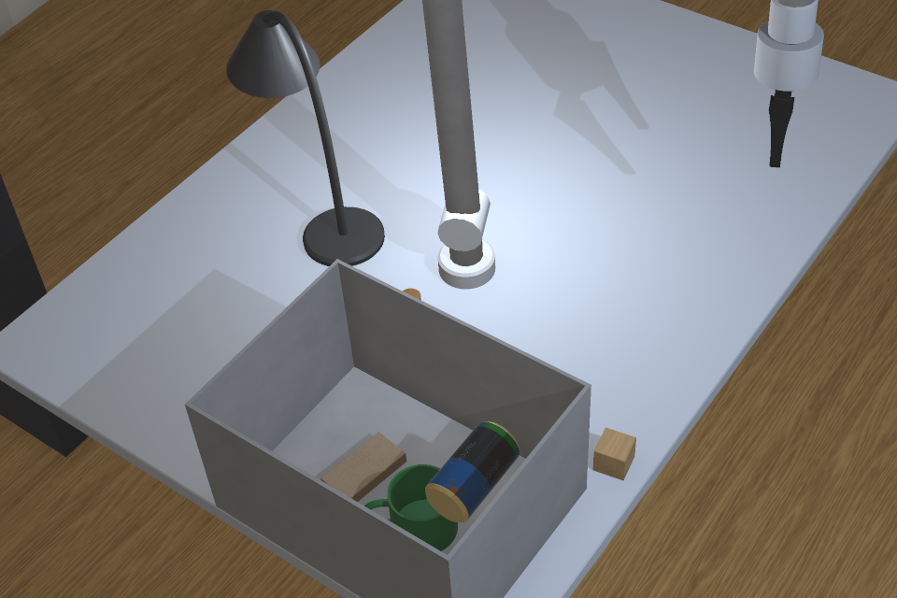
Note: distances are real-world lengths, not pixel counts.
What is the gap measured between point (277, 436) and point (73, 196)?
6.018ft

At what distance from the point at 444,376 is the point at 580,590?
0.950 m

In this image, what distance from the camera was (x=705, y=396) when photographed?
1885mm

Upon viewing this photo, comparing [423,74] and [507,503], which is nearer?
[507,503]

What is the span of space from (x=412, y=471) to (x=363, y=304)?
0.245 metres

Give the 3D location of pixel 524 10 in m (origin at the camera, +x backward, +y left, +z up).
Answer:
(-2.546, -0.146, 0.551)

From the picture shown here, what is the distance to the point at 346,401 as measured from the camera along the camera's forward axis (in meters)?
1.908

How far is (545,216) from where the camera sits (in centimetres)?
215.4

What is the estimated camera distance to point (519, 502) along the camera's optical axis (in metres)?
1.586

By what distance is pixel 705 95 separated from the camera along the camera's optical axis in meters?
2.344

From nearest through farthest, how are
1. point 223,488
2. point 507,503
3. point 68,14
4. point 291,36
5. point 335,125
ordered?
point 507,503 < point 223,488 < point 291,36 < point 335,125 < point 68,14

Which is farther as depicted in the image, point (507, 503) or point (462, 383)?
point (462, 383)

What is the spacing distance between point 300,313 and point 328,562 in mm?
327

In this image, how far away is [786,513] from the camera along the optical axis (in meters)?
2.697

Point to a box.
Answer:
[365,467]

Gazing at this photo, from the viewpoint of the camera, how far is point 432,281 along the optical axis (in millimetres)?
2066

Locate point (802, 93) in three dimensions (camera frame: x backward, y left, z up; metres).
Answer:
(-2.334, -0.620, 0.360)

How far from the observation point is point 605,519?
1754 millimetres
